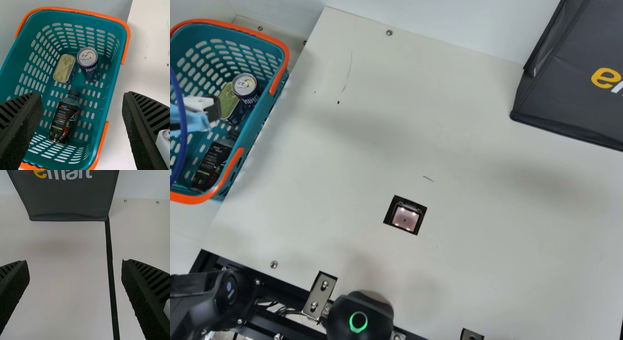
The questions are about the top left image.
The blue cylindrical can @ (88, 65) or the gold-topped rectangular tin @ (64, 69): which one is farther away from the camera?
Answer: the gold-topped rectangular tin
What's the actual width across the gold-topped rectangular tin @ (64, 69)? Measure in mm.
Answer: 65mm
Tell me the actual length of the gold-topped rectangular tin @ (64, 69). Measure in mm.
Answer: 102mm
